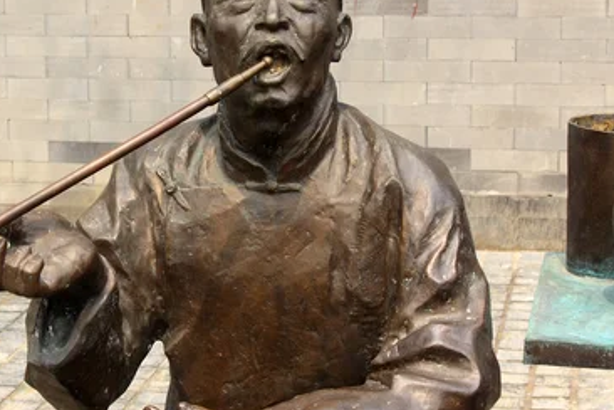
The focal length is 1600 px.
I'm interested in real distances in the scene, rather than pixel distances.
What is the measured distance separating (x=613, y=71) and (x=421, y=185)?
18.9ft

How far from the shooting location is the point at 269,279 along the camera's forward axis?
3483mm

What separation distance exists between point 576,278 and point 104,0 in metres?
4.82

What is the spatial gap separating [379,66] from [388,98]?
19 centimetres

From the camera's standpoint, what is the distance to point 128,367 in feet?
11.9

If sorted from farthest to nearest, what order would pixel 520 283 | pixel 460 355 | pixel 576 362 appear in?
1. pixel 520 283
2. pixel 576 362
3. pixel 460 355

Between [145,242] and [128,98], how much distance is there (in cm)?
591

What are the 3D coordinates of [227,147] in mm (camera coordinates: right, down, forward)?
(-175, -127, 3510)

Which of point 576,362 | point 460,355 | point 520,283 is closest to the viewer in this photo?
point 460,355

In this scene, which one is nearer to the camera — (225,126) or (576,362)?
(225,126)

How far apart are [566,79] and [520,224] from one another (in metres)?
0.88

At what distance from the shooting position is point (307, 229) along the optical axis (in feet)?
11.4

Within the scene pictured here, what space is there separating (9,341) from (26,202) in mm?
4863

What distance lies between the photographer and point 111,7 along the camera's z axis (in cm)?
933

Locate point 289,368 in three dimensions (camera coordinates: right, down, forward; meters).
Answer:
(-0.04, 0.36, 3.53)

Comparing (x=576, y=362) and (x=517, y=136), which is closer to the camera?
(x=576, y=362)

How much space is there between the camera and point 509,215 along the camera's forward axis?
9347mm

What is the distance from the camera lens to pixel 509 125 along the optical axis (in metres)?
9.24

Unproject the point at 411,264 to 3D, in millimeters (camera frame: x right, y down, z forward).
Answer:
(227, 129, 3480)

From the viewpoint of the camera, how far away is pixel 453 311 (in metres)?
3.44

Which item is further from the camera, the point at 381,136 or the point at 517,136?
the point at 517,136

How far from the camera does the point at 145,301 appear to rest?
3603 mm

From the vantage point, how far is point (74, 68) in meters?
9.44
